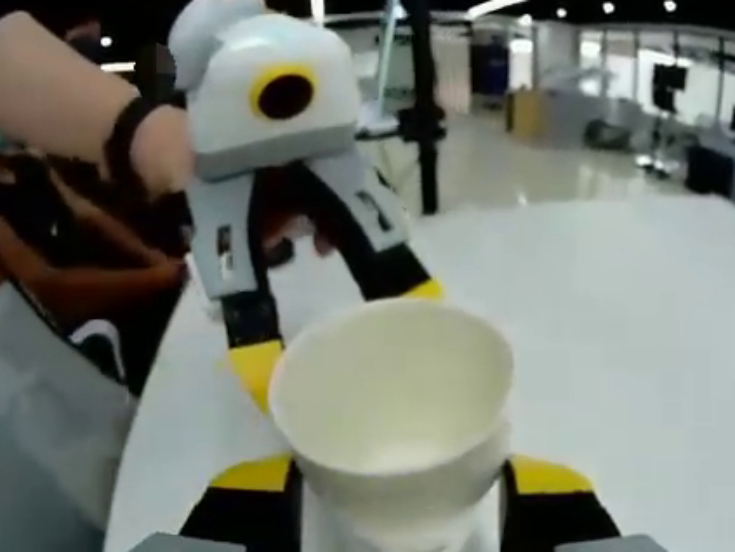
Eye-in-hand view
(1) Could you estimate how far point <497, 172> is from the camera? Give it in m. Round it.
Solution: About 3.67 meters.
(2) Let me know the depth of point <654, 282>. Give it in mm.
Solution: About 364 millimeters.
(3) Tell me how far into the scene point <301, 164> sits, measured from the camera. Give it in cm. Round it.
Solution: About 18 centimeters.
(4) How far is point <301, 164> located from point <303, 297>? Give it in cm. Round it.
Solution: About 25 centimeters.
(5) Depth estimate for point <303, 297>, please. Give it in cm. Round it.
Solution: About 41 centimeters.
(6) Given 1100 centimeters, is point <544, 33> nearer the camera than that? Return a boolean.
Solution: True
